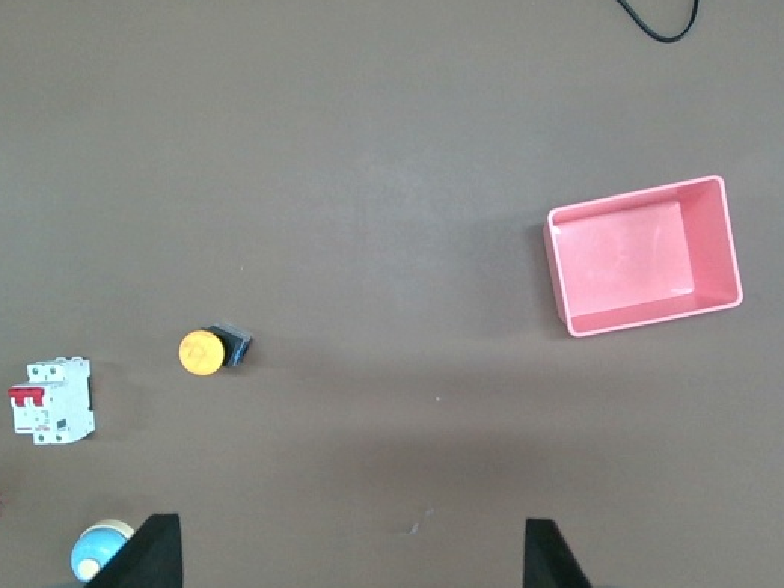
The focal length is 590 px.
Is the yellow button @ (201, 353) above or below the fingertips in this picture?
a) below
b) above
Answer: b
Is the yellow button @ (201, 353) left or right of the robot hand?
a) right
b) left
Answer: b
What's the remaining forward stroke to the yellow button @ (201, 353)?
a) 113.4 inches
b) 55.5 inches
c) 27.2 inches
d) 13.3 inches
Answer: d
